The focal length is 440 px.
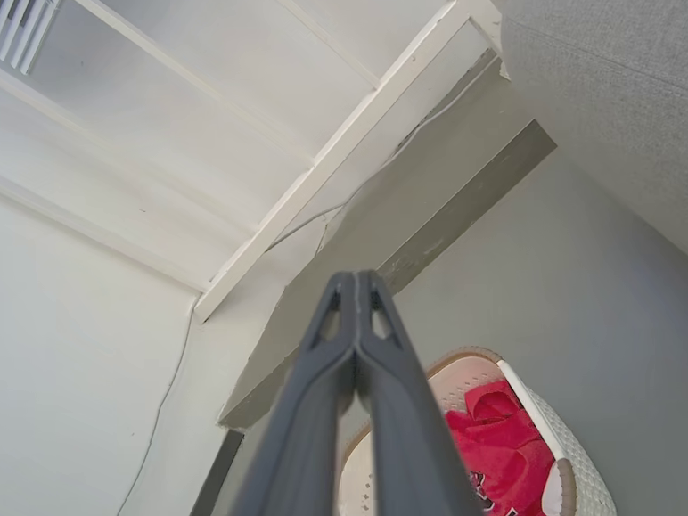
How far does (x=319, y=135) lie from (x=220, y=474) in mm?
852

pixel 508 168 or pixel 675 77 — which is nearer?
pixel 675 77

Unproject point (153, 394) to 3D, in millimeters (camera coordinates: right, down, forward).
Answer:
(-423, 305, 973)

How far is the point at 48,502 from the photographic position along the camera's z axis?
859 millimetres

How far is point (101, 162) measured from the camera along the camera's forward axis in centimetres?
92.8

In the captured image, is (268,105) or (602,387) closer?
(602,387)

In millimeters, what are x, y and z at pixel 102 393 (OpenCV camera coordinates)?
(-509, 288, 919)

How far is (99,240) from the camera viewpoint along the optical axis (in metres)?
0.90

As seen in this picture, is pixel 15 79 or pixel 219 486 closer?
pixel 15 79

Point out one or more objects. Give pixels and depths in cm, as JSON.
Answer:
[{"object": "laundry basket", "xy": [577, 501], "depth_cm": 32.6}]

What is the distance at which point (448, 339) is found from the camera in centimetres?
69.8

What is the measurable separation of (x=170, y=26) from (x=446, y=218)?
2.286ft

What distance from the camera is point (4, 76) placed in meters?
0.76

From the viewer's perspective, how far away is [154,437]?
0.97 meters

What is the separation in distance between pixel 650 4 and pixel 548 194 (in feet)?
1.49

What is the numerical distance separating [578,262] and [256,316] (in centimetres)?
76.6

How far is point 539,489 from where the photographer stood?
40.1 cm

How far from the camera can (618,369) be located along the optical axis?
1.568ft
